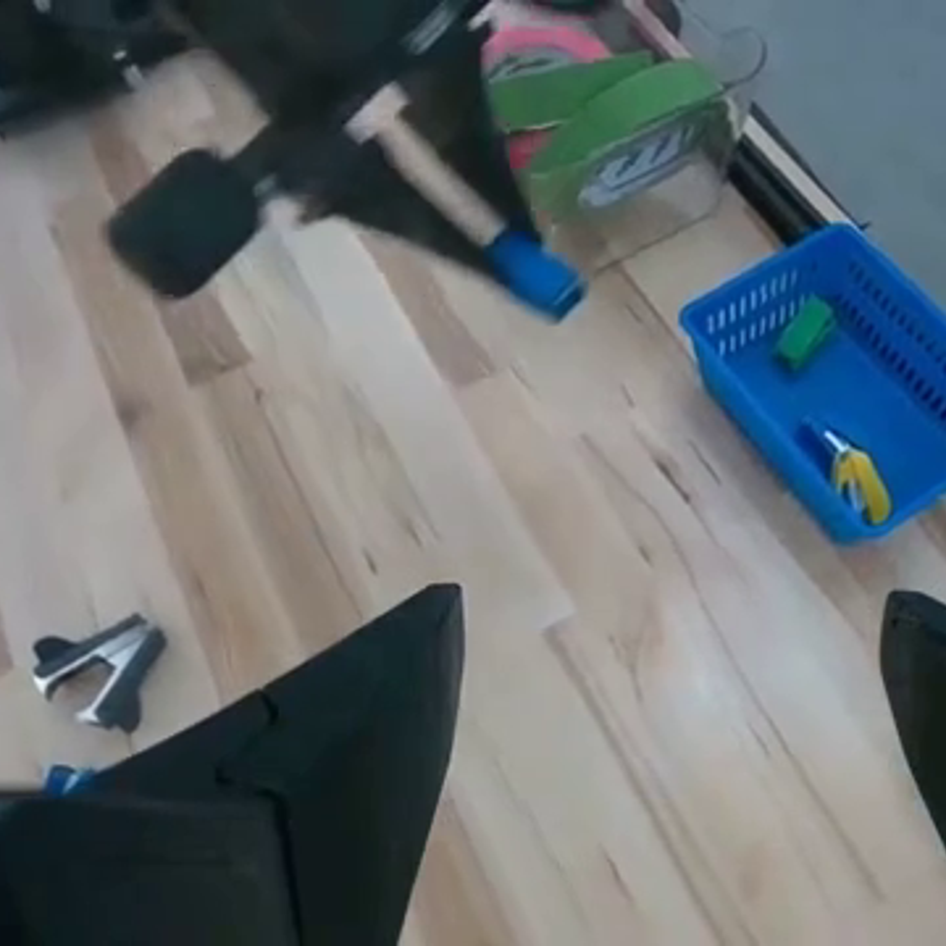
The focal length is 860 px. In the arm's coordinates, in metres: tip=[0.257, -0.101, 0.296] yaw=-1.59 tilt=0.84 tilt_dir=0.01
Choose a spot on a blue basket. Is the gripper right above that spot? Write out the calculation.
Blue basket: at (900, 382)
Spot straight below the gripper: (638, 838)
Offset right in the image ~ 0.149 m
Offset up in the image ~ 0.233 m
Image right, in the arm's axes = (cos(yaw), sin(yaw)) = (cos(-1.59), sin(-1.59)) = (-0.019, -1.000)
Image up, in the arm's axes = (-sin(yaw), cos(yaw)) = (1.000, -0.019)
Move = offset right * image right + offset up * image up = 0.149 * (-0.019, -1.000) + 0.233 * (1.000, -0.019) = (0.230, -0.153) m
Target = tip + move = (0.257, -0.101) + (0.230, -0.153) = (0.487, -0.254) m
Distance to move = sqrt(0.230**2 + (-0.153)**2) = 0.276 m
Lined up (within 0.02 m)? 0.276 >= 0.02, so no
